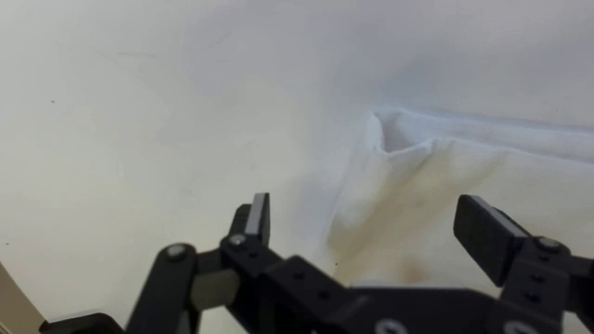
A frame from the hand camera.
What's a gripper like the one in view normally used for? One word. Grasping
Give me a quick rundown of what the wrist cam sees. A piece of white cloth with a raised, folded edge lies on a plain white surface toward the right. Two dark gripper fingers reach in from the bottom of the frame, one on each side. A small tan strip shows at the lower left corner.
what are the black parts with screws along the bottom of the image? They're the fingers of the robot's gripper.
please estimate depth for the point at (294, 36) 0.18 m
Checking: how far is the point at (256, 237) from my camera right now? 0.12 m
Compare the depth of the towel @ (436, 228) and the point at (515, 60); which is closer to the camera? The point at (515, 60)
